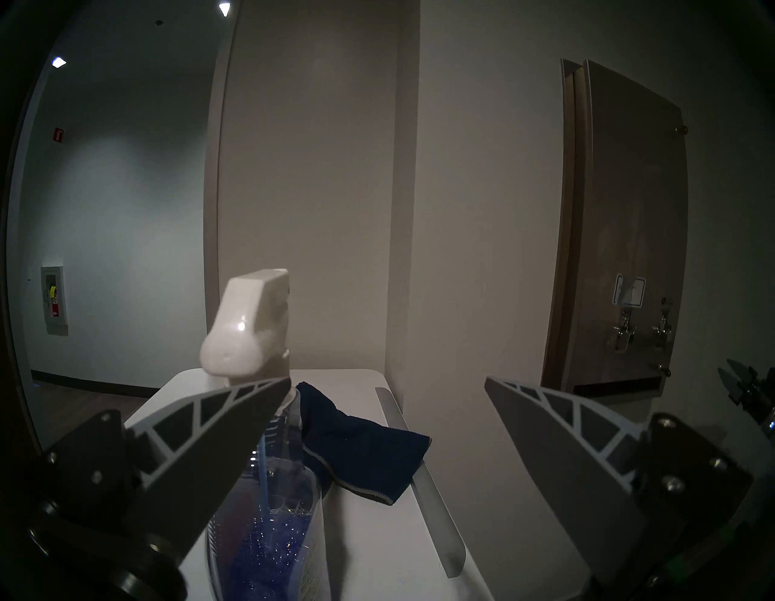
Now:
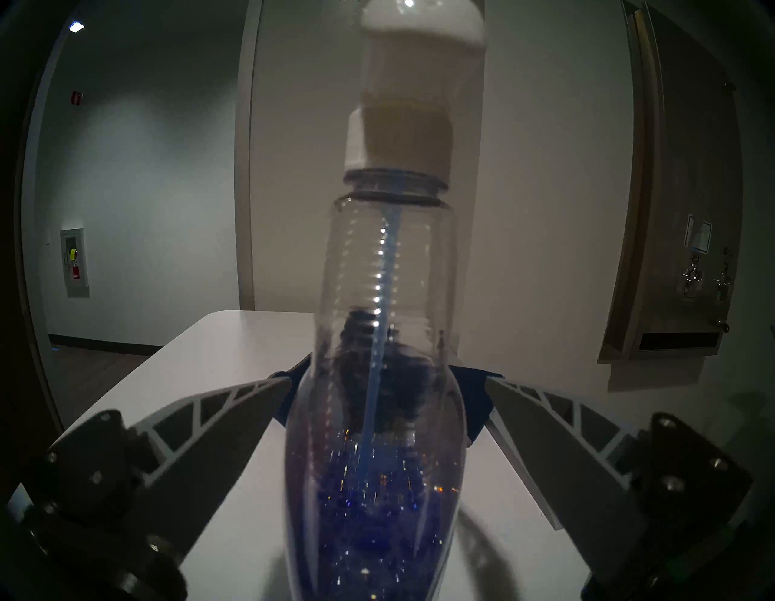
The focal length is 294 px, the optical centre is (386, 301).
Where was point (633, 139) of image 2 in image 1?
[560, 207]
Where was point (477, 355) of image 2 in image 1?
[420, 410]
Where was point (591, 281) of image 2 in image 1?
[522, 339]
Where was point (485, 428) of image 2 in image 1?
[410, 486]
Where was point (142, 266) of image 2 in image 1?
[118, 306]
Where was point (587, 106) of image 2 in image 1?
[512, 182]
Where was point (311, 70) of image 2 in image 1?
[272, 144]
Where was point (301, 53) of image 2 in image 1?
[263, 128]
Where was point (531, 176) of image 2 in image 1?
[459, 252]
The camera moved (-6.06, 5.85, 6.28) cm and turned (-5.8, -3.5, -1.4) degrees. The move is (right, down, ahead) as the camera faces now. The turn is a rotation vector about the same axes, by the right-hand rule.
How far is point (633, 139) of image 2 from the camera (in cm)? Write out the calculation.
Same point in image 1: (560, 207)
Lens distortion: too large to triangulate
Depth by eye ≈ 41.6 cm
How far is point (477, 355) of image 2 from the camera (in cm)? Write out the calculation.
Same point in image 1: (420, 410)
Lens distortion: small
Without the rotation = (420, 410) rotated by (5.8, 3.5, 1.4) degrees = (435, 379)
Shift in x = 435 − 477 = -42 px
Pixels from centre = 435 − 386 = 49 px
Depth = (focal length × move right − pixels from centre × move ahead) / shift = (294 × (-6.06) − 49 × 6.28) / (-42) = (-1781.64 − 307.72) / (-42) = -2089.36 / (-42) = 49.7 cm
